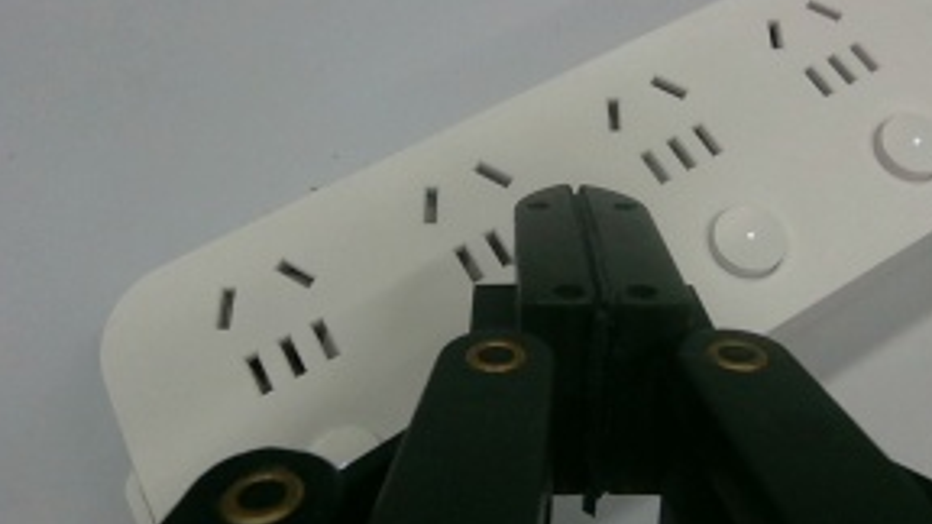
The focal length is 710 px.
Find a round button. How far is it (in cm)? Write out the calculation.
Location: (745, 231)
Edge pixels: (713, 240), (784, 240)
Size in the image = 784 - 713 = 71 px
Real size: about 1.4 cm
Distance = focal length * real size / size in the image = 710 * 1.4 / 71 = 14.0 cm
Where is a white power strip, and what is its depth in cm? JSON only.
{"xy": [836, 108], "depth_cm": 14.6}
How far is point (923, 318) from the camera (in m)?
0.16
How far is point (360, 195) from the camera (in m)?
0.14
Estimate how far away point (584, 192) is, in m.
0.12
